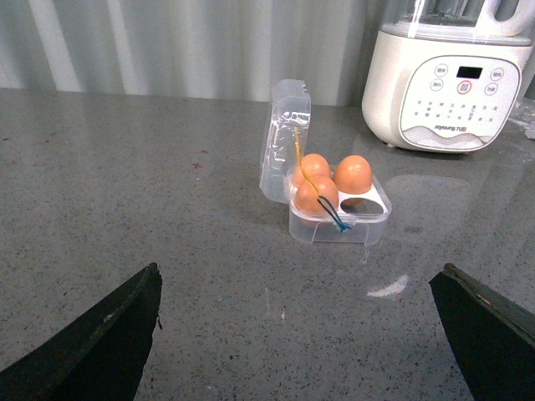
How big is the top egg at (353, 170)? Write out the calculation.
Physical span ≈ 4.2 cm
Endpoints: (353, 155), (353, 194)
Span in pixels = 194 - 155 = 39 px
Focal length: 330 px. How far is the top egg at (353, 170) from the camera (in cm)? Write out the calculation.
Depth = focal length · physical span / span in pixels = 330 · 4.2 / 39 = 35.5 cm
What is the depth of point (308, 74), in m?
0.72
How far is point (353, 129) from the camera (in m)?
0.63
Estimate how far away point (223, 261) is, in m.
0.30
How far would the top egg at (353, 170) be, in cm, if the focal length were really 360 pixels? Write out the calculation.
Depth = focal length · physical span / span in pixels = 360 · 4.2 / 39 = 38.8 cm
